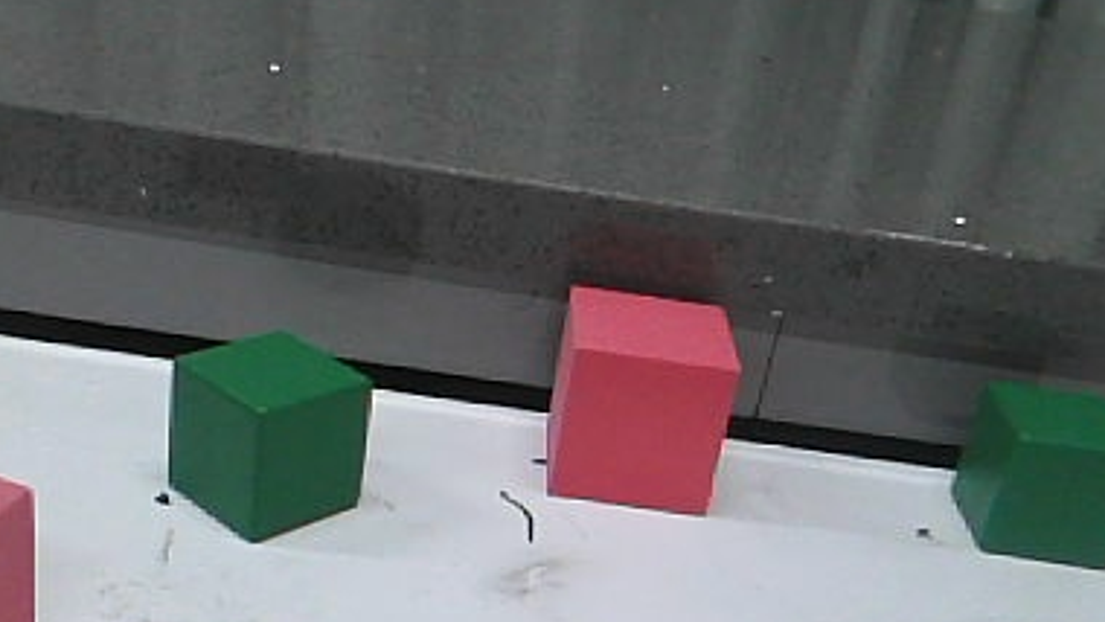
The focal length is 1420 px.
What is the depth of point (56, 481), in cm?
48.6
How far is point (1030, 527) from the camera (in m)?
0.523
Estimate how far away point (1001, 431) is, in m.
0.527
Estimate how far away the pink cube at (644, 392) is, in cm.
55.0
